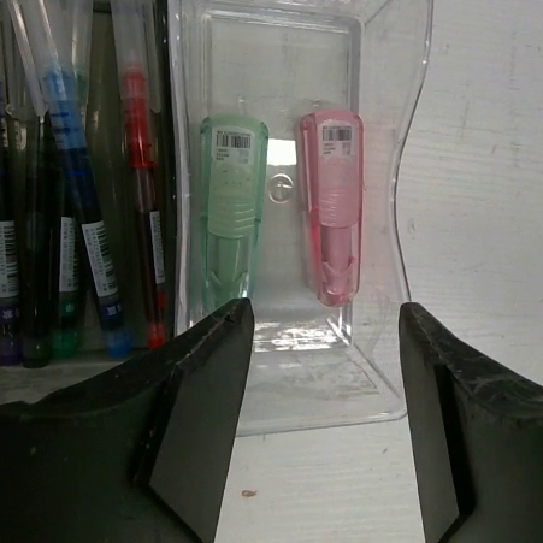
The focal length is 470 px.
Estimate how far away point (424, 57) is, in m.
0.22
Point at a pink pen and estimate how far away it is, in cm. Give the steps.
Location: (330, 140)
Edge pixels: (330, 110), (330, 306)
Span in pixels = 306 - 110 = 196 px
True span ~ 8.5 cm
Depth = focal length * true span / span in pixels = 470 * 8.5 / 196 = 20.4 cm
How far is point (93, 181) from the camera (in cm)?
17.6
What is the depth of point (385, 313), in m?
0.23
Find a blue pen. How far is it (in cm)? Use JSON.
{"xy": [41, 28], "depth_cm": 15.8}
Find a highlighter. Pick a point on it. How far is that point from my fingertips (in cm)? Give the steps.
Where the fingertips would meet: pixel (324, 311), depth ~ 14.9 cm
Highlighter: pixel (234, 140), depth ~ 18.7 cm
Ahead = object depth - fingertip depth = 18.7 - 14.9 = 3.8 cm
Right of the fingertips ~ -3.7 cm
Down from the fingertips ~ -6.3 cm
Total distance = sqrt(ahead**2 + right**2 + down**2) = sqrt(3.8**2 + (-3.7)**2 + (-6.3)**2) = 8.2 cm
